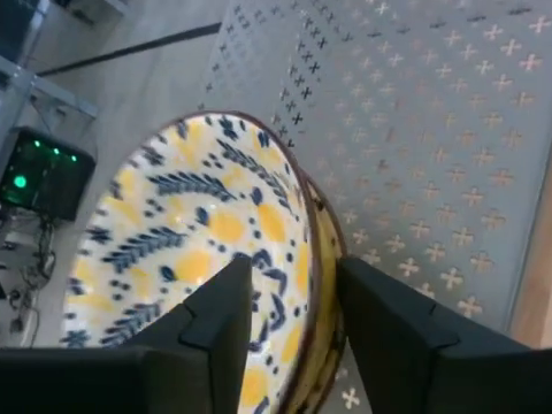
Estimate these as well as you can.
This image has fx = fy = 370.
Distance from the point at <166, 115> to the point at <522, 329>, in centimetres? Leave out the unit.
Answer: 222.2
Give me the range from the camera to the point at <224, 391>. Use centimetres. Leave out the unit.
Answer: 7.0
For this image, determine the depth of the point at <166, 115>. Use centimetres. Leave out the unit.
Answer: 220.6
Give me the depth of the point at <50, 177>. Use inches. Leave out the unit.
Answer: 94.2
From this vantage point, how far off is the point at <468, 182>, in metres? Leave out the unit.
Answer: 0.247
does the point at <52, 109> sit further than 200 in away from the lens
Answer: No.
